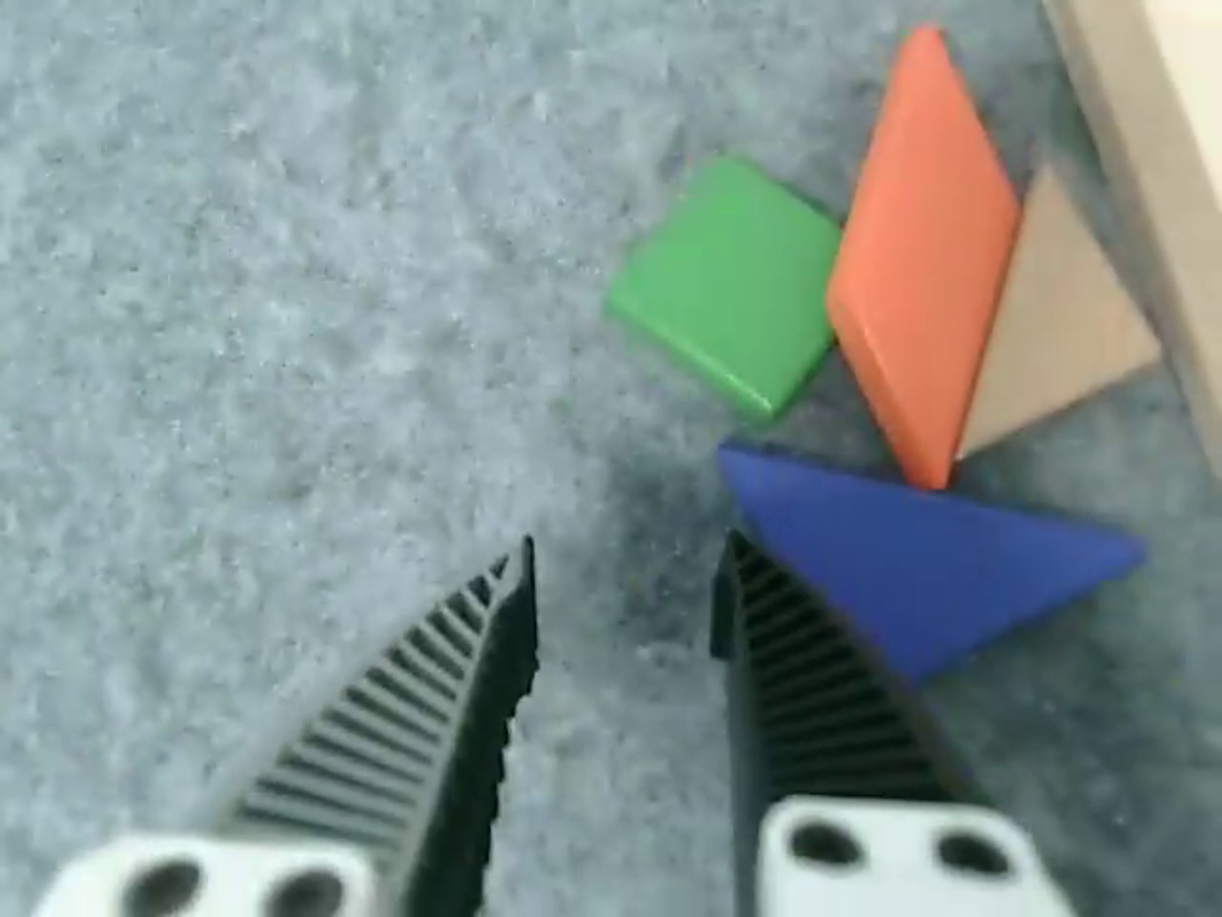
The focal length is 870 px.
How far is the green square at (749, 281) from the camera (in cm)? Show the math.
True size ≈ 3.2 cm
Edges: (665, 220), (832, 342)
Apparent size = sqrt((832 - 665)^2 + (342 - 220)^2) = 207 px
Depth = focal length * true size / apparent size = 870 * 3.2 / 207 = 13.4 cm
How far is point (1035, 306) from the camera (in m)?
0.13
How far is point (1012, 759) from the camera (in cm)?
12.6
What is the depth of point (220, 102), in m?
0.18
